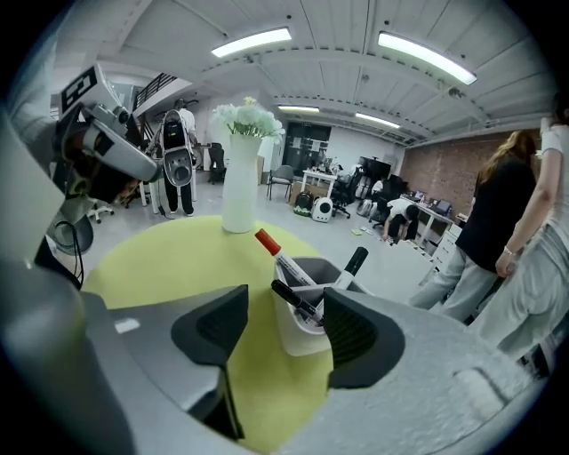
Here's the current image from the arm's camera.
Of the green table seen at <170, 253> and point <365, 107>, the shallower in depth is the green table seen at <170, 253>.
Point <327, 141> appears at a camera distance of 4.31 meters.
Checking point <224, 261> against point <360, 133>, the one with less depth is point <224, 261>.
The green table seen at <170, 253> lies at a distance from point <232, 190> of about 0.19 meters.
